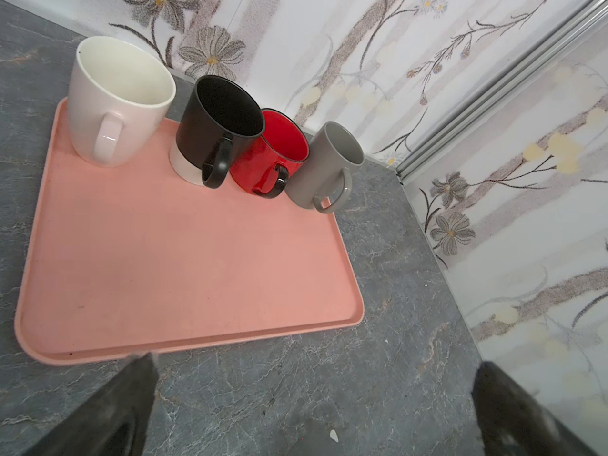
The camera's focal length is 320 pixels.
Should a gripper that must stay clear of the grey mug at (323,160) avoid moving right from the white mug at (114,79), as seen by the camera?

yes

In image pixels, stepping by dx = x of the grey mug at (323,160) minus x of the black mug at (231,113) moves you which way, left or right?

right

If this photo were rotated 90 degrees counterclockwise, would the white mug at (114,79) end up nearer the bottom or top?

bottom

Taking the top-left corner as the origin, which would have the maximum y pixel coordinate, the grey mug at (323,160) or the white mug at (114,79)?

the grey mug

